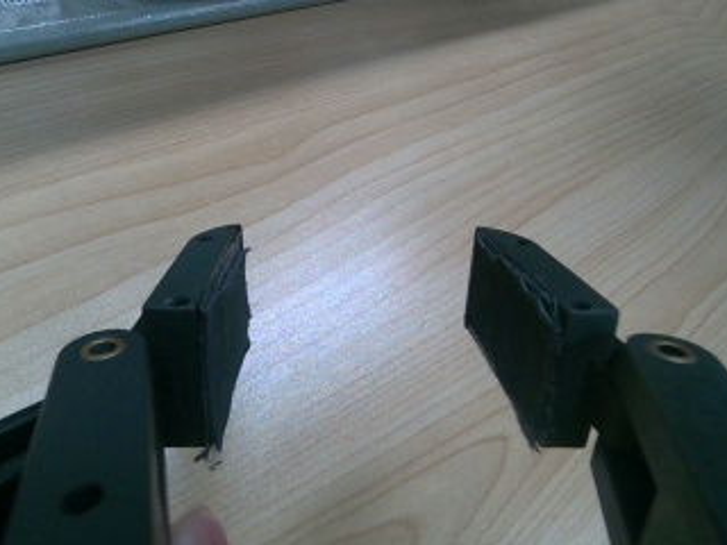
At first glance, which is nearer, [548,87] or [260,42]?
[260,42]

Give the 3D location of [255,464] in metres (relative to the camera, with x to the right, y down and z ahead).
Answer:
(-0.028, 0.050, 0.126)

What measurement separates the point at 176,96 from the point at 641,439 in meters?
0.181

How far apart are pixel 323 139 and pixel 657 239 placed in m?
0.152

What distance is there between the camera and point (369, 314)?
0.523 ft

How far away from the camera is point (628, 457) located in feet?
0.238

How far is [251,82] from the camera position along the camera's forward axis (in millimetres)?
198

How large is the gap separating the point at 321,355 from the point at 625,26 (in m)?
0.315

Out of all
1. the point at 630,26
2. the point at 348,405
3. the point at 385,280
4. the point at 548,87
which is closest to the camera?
the point at 348,405

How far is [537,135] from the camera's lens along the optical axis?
238mm

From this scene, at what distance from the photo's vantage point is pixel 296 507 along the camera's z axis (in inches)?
4.88

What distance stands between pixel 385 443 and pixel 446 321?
0.156 ft

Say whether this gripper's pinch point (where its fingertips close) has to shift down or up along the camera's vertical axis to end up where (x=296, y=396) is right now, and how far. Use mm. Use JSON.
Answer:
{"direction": "down", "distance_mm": 33}

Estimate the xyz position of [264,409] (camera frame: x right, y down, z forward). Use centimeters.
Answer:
(-2.7, 3.8, 13.4)

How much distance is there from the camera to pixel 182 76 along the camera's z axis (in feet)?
0.618

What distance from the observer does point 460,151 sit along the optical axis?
215 millimetres

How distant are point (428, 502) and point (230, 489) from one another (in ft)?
0.175

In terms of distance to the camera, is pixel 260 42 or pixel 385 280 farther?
pixel 260 42

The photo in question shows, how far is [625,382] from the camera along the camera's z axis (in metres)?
0.073

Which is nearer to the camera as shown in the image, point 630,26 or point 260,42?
point 260,42

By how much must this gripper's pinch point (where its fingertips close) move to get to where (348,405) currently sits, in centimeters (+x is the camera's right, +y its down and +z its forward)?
(-0.6, 3.6, 3.0)

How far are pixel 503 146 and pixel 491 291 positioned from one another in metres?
0.144

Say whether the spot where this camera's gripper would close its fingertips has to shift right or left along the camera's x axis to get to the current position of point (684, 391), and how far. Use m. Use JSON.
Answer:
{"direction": "right", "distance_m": 0.040}

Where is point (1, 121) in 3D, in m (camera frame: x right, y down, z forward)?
(-0.120, -0.050, 0.153)

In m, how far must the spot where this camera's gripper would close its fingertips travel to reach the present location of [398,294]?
0.056

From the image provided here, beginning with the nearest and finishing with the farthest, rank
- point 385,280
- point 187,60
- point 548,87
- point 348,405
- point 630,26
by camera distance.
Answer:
point 348,405 → point 385,280 → point 187,60 → point 548,87 → point 630,26

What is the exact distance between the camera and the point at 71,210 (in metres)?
0.146
